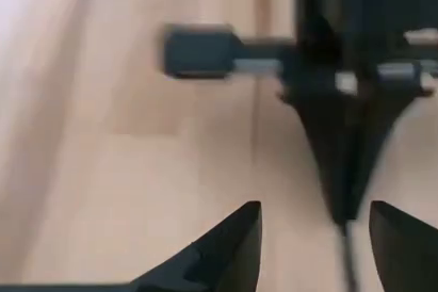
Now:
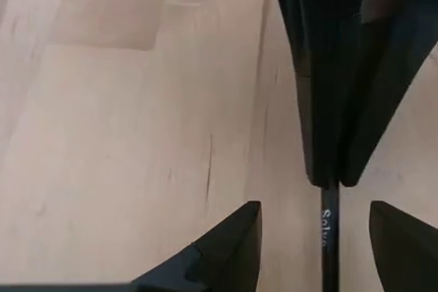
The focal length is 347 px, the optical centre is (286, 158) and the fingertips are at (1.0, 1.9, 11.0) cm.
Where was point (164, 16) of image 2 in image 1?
[183, 114]
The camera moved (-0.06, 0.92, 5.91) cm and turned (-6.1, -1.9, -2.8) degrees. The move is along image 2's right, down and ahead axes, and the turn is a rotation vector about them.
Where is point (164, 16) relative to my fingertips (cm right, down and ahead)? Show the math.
Match in image 1: (183, 114)
Lens distortion: small
With the camera's turn undone = (183, 114) rotated by (6.1, 1.9, 2.8) degrees = (197, 72)
Shift in y = 72 − 16 = 56 px
Pixels from centre = 72 − 158 = -86 px
Depth = (focal length × move down − pixels from centre × move ahead) / shift = (347 × 0.92 − (-86) × 5.91) / 56 = (319.24 − (-508.26)) / 56 = 827.5 / 56 = 14.8 cm
Right of the camera = (x − centre x) × depth / focal length = (164 − 286) × 14.8 / 347 = -5.2 cm
Down from the camera = (y − centre y) × depth / focal length = (16 − 158) × 14.8 / 347 = -6.1 cm
Offset = (right, down, depth) − fingertips = (-5.2, -6.1, 14.8) − (1.0, 1.9, 11.0) = (-6.2, -8.0, 3.8) cm
Is that point where the fingertips would close? no
